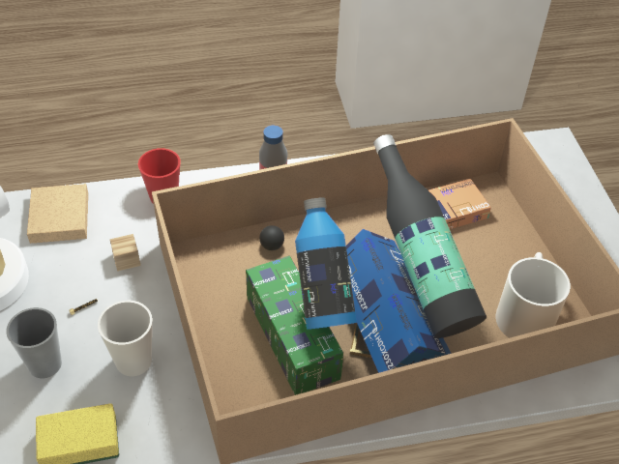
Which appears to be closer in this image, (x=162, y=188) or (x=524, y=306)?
(x=524, y=306)

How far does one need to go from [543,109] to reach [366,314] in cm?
203.5

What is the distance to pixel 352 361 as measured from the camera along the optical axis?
125.2 cm

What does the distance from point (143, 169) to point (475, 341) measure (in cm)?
59.4

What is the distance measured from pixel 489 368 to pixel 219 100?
6.705 feet

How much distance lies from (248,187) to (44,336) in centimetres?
37.4

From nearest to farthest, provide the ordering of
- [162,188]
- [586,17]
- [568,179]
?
[162,188] < [568,179] < [586,17]

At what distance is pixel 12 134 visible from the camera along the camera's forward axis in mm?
2889

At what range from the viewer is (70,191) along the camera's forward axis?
142.8cm

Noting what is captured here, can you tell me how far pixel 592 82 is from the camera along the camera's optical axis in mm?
3155

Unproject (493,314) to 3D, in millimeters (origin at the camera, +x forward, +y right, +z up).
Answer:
(1313, 278, -125)

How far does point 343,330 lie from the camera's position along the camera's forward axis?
1.287 meters

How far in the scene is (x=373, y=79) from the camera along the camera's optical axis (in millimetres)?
2809

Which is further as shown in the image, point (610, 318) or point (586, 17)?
point (586, 17)

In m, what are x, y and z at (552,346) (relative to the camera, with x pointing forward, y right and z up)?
(1.188, 0.332, -0.156)

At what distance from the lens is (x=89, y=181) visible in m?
2.758

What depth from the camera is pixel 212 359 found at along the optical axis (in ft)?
4.092
